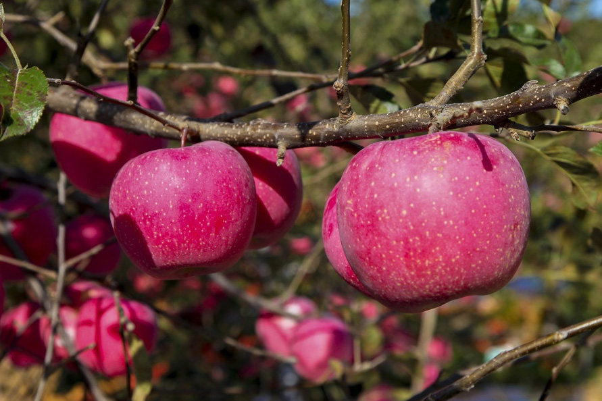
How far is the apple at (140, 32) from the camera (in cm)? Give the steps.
Opposite edges: (149, 17), (149, 60)
Real size ≈ 3.6 cm
Size in pixels = 60 − 17 = 43 px
Focal length ≈ 1650 px
Distance = focal length × real size ÷ size in pixels = 1650 × 3.6 ÷ 43 = 138.1 cm
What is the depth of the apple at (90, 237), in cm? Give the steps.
Opposite edges: (93, 213), (93, 274)
Real size ≈ 4.0 cm
Size in pixels = 274 − 213 = 61 px
Distance = focal length × real size ÷ size in pixels = 1650 × 4.0 ÷ 61 = 108.2 cm
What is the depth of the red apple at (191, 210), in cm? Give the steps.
Opposite edges: (109, 209), (256, 209)
Real size ≈ 7.3 cm
Size in pixels = 256 − 109 = 147 px
Distance = focal length × real size ÷ size in pixels = 1650 × 7.3 ÷ 147 = 81.9 cm
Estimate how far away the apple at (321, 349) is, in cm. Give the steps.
Opposite edges: (322, 317), (321, 381)
Real size ≈ 5.2 cm
Size in pixels = √((322 − 321)² + (381 − 317)²) = 64 px
Distance = focal length × real size ÷ size in pixels = 1650 × 5.2 ÷ 64 = 134.1 cm
